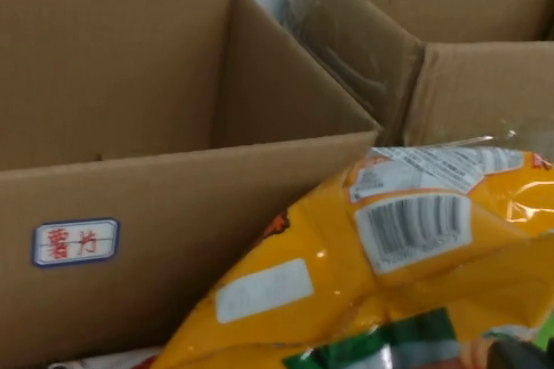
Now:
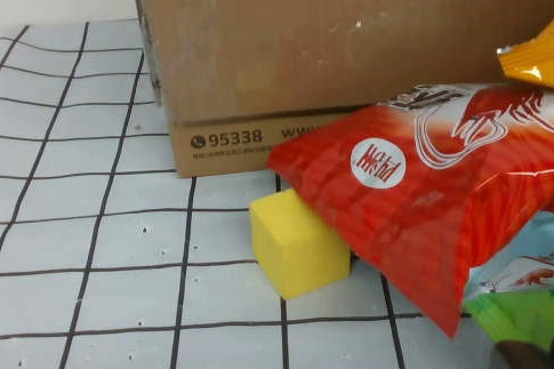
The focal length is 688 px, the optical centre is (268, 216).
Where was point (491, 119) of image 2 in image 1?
out of view
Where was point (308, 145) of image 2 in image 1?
out of view
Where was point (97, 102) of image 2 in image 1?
out of view
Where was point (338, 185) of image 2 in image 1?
out of view
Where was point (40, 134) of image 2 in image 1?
out of view
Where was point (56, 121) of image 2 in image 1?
out of view
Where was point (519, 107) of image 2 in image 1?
out of view
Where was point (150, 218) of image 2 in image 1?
out of view
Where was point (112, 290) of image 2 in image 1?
out of view
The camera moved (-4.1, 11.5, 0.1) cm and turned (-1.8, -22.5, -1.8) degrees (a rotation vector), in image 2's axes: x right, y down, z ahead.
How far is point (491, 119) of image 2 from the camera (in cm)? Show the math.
In image 1: out of view, so can't triangulate
Estimated depth ≈ 25.2 cm
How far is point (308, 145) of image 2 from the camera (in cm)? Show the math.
In image 1: out of view, so can't triangulate
Estimated depth ≈ 31.6 cm
